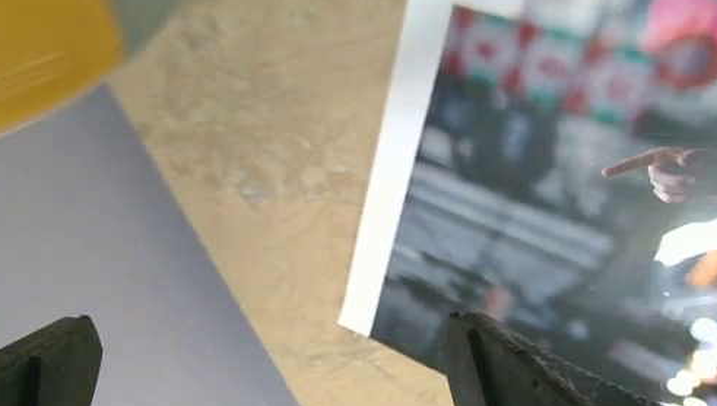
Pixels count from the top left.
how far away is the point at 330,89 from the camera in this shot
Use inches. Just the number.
10.4

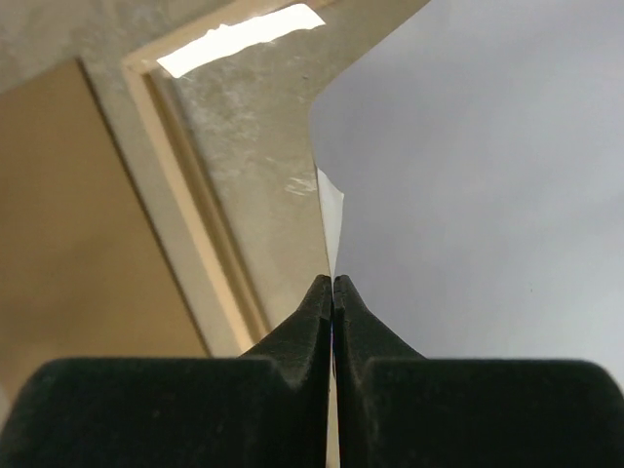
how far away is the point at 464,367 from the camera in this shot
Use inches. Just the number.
1.3

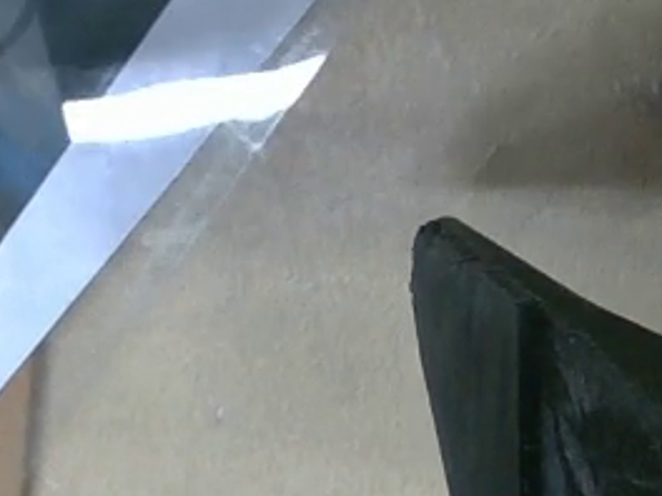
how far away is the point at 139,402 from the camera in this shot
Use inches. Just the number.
8.0

